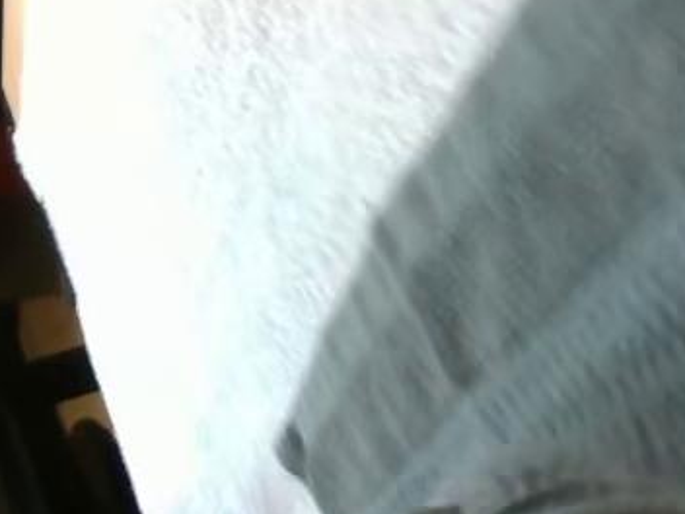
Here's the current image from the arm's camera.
In this picture, how far from the camera is the mat @ (255, 86)? In cm, please. Digits only.
33.3
In this picture, how far from the camera is pixel (378, 318)? In cm, please. Digits only.
28.7
In this picture, how far from the camera is pixel (292, 55)? In cm, please. Digits only.
30.6
